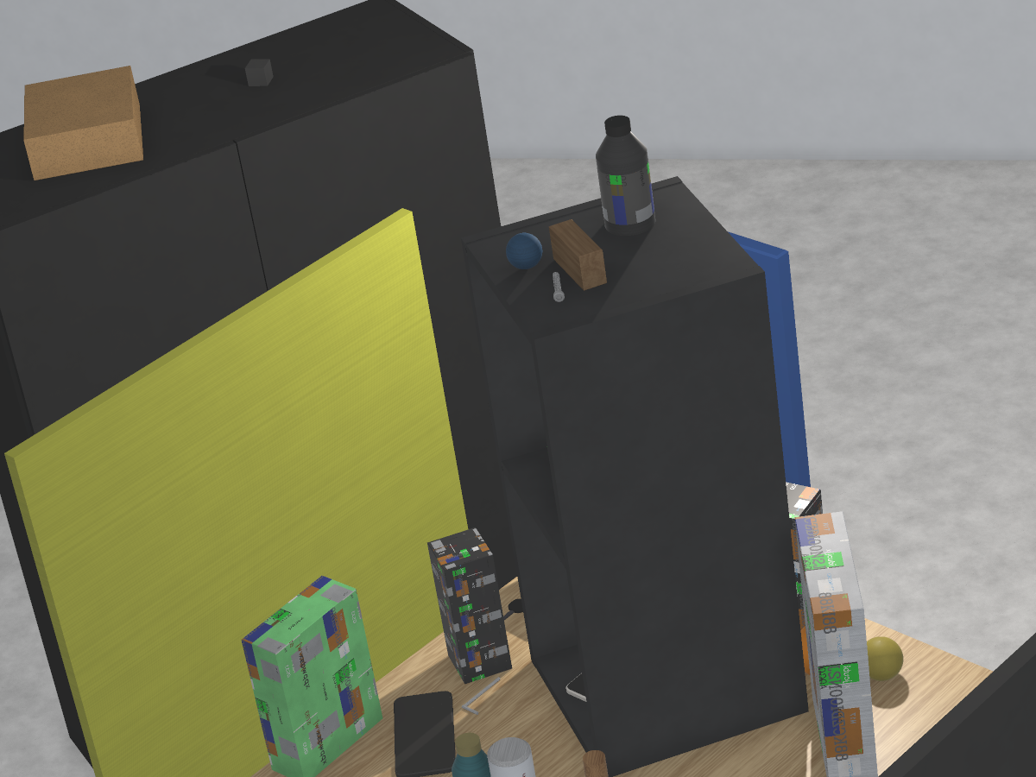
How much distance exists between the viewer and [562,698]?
3546 mm

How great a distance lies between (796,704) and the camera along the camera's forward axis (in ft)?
11.379

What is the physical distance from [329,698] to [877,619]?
1783 mm

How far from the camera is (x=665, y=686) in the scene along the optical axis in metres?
3.384

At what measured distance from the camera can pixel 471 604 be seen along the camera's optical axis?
11.691 ft

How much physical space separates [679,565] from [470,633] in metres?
0.397

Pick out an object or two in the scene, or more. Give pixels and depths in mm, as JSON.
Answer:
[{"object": "block", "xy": [578, 255], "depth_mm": 3136}, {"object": "key", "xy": [514, 608], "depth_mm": 3744}]

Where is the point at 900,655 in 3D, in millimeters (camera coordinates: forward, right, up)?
(3490, 487, -340)

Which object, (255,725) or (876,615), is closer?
(255,725)

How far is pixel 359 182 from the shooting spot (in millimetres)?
4483

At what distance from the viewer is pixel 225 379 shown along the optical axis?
3.735m

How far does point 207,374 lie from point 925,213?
2.908 meters

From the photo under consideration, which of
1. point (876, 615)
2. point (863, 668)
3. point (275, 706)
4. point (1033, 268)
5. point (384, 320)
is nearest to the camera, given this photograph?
point (863, 668)

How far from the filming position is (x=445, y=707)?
11.725 ft

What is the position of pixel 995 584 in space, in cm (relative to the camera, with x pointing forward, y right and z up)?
(506.4, 88.2, -36.2)

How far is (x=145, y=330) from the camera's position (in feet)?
14.409

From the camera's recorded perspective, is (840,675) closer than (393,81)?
Yes

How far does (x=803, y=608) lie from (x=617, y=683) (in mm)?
333
